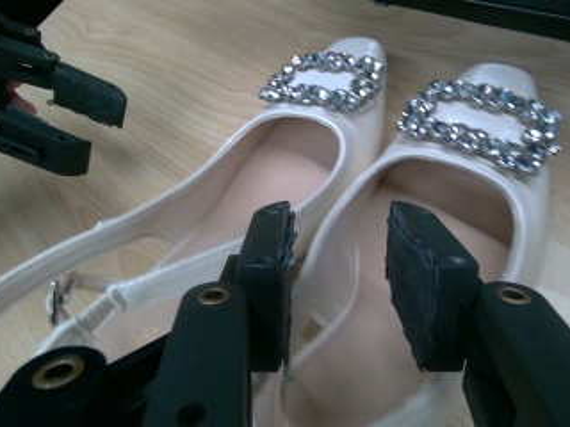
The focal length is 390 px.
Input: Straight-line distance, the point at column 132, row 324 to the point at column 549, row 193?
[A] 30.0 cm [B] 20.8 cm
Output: B
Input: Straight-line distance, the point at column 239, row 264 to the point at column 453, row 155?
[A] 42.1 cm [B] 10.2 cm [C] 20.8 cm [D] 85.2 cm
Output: B
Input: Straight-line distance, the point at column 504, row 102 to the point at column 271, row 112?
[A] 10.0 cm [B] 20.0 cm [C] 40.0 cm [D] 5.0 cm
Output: A
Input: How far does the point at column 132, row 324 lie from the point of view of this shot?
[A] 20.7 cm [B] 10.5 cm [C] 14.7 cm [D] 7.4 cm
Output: A
